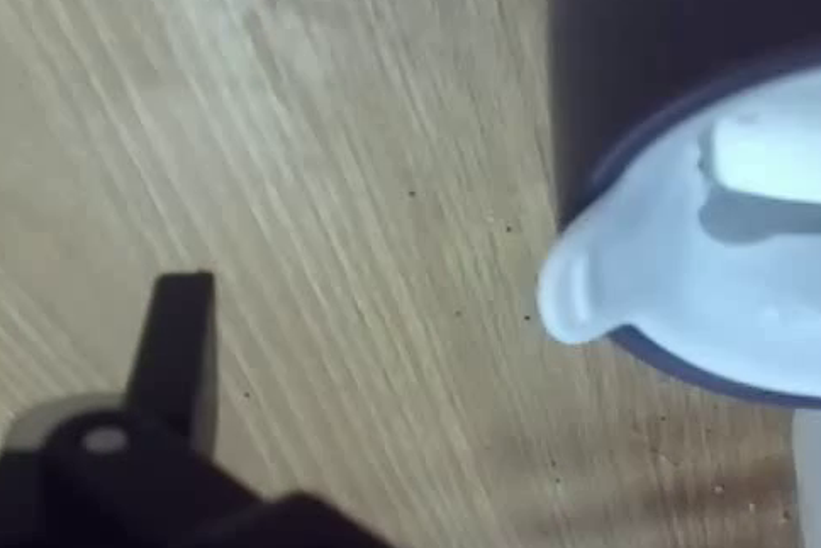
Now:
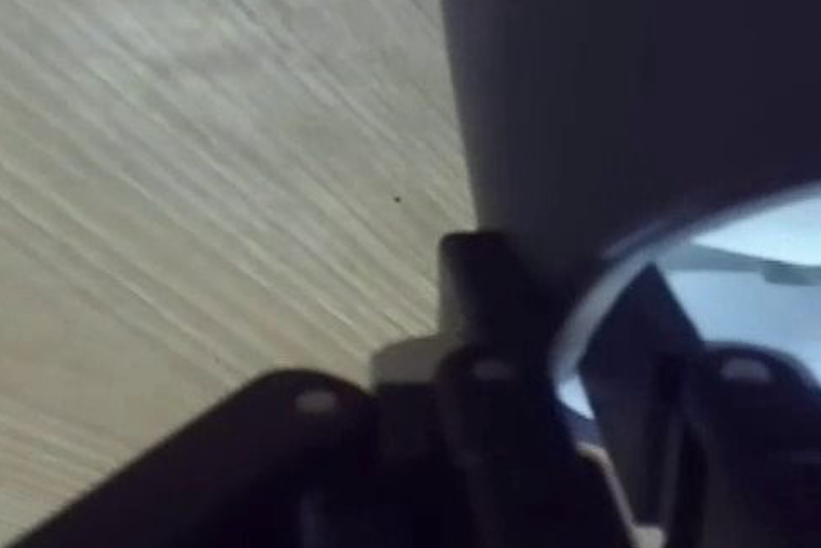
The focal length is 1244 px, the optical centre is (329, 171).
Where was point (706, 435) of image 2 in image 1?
on the gripper
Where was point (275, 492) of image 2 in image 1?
on the gripper
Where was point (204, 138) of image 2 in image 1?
[277, 73]
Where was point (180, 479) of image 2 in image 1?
on the gripper
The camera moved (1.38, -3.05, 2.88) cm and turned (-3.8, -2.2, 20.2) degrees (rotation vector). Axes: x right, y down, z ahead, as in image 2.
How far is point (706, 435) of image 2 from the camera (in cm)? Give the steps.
Same point in image 1: it moves with the camera, so can't triangulate
Estimated depth ≈ 12.0 cm
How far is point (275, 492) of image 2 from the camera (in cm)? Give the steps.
Same point in image 1: it moves with the camera, so can't triangulate
Estimated depth ≈ 10.7 cm
